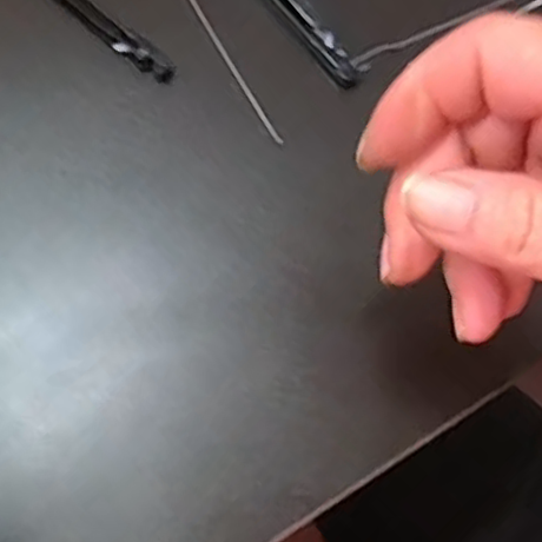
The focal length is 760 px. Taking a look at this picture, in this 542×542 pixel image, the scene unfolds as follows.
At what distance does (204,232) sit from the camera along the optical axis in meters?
0.294

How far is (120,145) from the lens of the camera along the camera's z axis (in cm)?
29.8

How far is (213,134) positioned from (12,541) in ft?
0.552

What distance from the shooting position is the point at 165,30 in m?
0.320

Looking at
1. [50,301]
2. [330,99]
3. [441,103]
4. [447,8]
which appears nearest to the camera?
[441,103]

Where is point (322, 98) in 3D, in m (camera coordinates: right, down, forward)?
(0.021, -0.072, 0.317)

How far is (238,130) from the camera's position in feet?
1.009

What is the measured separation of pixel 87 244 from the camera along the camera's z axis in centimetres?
28.5

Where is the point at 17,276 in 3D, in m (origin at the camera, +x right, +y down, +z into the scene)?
(-0.095, 0.002, 0.278)

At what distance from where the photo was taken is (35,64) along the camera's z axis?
30.8cm

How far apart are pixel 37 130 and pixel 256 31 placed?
103 millimetres

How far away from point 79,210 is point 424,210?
0.487 ft

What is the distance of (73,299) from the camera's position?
0.924ft

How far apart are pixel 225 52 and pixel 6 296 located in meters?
0.137

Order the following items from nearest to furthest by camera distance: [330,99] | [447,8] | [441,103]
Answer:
[441,103] → [330,99] → [447,8]

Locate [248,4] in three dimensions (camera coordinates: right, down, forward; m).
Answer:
(-0.010, -0.117, 0.329)

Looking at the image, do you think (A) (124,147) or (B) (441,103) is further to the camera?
(A) (124,147)

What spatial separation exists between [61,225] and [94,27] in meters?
0.094

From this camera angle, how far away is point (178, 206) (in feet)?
0.966

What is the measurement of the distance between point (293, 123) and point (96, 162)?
82mm

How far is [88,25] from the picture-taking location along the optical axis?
1.045 ft

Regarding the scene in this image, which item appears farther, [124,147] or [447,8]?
[447,8]

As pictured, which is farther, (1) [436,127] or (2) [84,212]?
(2) [84,212]
